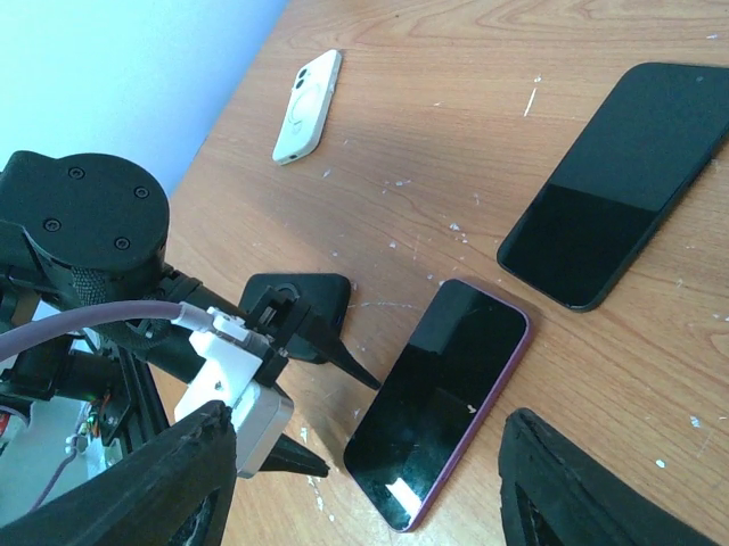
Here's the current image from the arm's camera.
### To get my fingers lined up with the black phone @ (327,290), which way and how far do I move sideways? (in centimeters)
3.6 centimeters left

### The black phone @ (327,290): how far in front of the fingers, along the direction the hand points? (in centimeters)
Roughly 25.3 centimeters

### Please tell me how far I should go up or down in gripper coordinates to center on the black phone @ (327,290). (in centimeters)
11.5 centimeters down

